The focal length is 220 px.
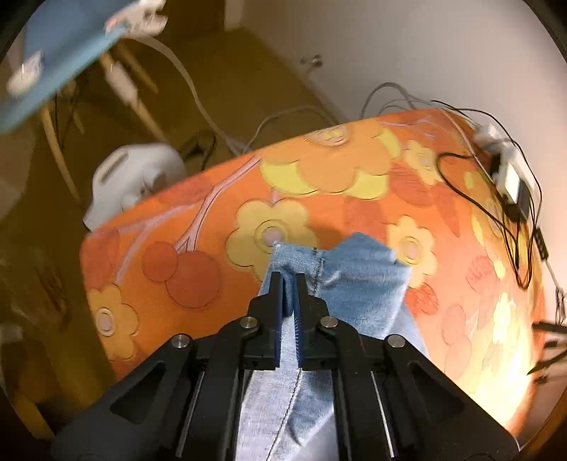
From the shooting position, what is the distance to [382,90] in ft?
1.381

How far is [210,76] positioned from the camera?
0.659 meters

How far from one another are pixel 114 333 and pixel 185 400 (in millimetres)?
121

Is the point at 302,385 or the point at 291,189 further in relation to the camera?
the point at 291,189

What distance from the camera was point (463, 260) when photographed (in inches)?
6.62

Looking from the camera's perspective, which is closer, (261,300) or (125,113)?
(261,300)

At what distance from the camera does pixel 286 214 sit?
0.532 ft

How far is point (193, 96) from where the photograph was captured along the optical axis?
2.015ft

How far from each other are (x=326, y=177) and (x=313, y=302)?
0.382 feet

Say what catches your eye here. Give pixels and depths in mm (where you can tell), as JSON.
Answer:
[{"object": "white appliance", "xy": [131, 177], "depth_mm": 272}, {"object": "blue chair", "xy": [53, 64]}, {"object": "cover", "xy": [319, 170], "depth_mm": 180}]

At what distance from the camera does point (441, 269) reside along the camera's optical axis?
6.38 inches

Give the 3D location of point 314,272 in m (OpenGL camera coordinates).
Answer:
(0.018, -0.028, -0.130)

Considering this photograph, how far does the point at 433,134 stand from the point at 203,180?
303 mm

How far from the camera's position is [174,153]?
1.162ft

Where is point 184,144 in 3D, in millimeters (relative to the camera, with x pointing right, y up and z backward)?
(-290, 236, -548)

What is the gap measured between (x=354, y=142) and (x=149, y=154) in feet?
1.037

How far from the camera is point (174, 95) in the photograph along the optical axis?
605 millimetres

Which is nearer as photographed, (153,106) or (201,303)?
(201,303)
